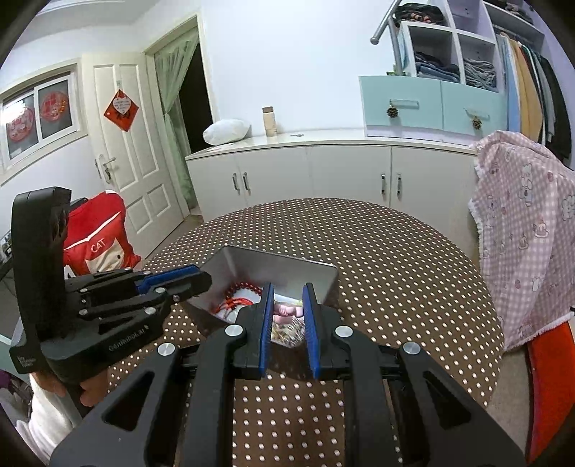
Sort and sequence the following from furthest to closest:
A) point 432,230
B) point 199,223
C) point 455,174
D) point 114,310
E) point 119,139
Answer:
1. point 199,223
2. point 119,139
3. point 455,174
4. point 432,230
5. point 114,310

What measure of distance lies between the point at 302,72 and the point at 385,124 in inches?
26.74

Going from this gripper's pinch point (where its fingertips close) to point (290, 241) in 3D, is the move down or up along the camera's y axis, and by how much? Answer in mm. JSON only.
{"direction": "up", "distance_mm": 24}

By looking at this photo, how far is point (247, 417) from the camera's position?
5.54 inches

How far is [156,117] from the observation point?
1.73 metres

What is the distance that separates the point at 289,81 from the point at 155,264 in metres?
1.33

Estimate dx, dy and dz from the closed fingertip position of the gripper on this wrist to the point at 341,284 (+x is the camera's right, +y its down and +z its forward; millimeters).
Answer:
(67, 26, 138)

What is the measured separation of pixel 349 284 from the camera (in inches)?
10.51

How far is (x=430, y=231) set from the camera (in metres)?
0.33

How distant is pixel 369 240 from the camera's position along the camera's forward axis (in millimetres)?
337

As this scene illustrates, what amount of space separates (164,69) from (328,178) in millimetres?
2066

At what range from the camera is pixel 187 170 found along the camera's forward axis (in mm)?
2202

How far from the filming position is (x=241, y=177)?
113.9 cm

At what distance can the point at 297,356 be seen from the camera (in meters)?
0.14

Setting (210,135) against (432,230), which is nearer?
(432,230)

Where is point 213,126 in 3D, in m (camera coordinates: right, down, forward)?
(-0.489, -0.720, 1.308)

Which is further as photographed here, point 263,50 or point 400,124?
point 263,50

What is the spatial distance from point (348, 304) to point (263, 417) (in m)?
0.15

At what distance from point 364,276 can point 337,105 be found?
1.22 metres

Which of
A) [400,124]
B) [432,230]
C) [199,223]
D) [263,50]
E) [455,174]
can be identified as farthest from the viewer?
[199,223]

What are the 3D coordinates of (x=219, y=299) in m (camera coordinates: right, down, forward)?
(-0.084, 0.082, 0.261)

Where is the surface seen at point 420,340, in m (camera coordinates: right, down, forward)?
(0.134, 0.107, 0.175)

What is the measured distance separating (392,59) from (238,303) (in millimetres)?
1394

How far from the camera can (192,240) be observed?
42.2cm

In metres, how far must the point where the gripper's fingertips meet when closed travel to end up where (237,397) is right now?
0.12

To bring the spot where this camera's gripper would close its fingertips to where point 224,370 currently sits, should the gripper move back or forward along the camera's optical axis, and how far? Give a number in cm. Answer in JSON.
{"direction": "back", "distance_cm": 7.1}

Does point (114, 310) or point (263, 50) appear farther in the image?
point (263, 50)
